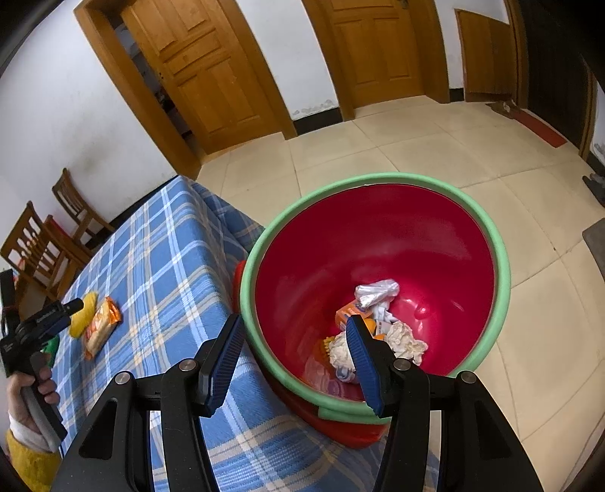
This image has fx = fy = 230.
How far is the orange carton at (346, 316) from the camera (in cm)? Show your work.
Physical span ≈ 5.3 cm
Opposite edges: (335, 323), (363, 307)
Span in pixels = √((363 − 335)² + (323 − 307)²) = 32 px
Depth = focal length × physical span / span in pixels = 230 × 5.3 / 32 = 38.1 cm
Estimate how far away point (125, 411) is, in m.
0.045
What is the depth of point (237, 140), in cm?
176.0
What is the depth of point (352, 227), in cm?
30.0
